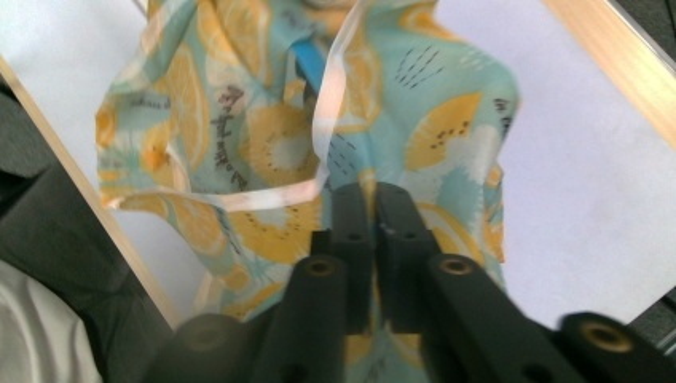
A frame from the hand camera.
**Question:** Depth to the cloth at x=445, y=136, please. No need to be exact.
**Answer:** 109 millimeters

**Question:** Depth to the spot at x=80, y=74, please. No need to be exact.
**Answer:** 375 millimeters

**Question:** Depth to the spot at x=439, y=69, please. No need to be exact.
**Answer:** 106 millimeters

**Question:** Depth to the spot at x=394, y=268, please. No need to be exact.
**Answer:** 77 millimeters

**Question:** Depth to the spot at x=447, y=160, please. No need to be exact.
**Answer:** 110 millimeters

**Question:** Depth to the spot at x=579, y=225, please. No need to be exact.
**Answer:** 343 millimeters

